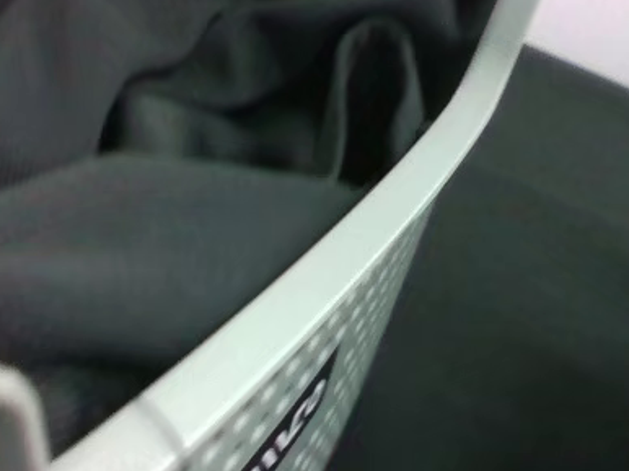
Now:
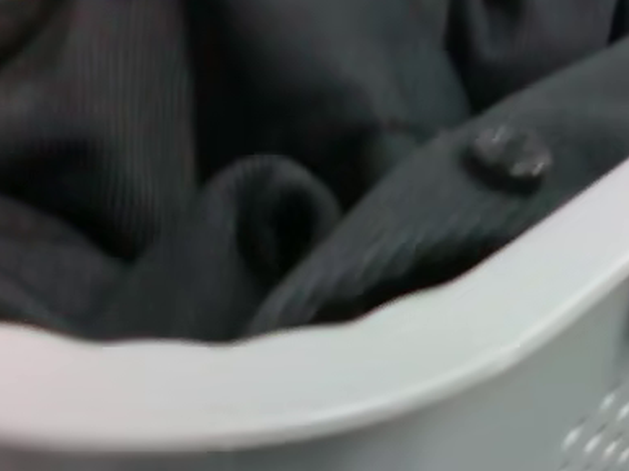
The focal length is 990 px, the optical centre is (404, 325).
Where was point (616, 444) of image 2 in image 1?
out of view
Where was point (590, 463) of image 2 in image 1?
out of view
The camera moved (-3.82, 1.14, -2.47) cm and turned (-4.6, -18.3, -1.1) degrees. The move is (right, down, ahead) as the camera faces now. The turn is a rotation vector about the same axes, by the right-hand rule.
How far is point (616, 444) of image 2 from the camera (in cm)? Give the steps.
In image 1: out of view, so can't triangulate
Depth ≈ 16.3 cm
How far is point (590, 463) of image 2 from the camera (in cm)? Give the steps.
In image 1: out of view, so can't triangulate
Depth ≈ 15.6 cm
